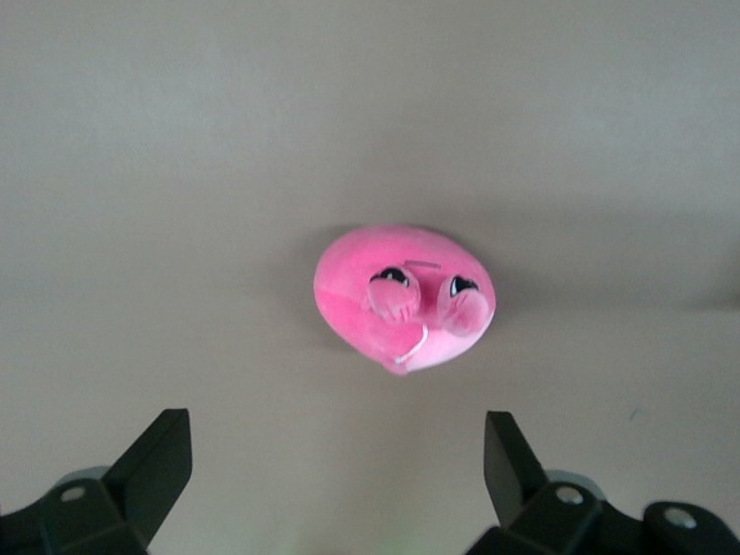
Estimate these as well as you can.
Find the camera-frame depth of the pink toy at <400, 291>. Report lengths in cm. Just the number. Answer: 41.5
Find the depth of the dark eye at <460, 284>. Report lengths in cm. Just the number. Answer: 43.9
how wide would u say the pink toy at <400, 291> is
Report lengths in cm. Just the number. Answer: 17.7
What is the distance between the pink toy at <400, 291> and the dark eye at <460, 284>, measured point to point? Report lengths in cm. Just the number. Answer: 6.0
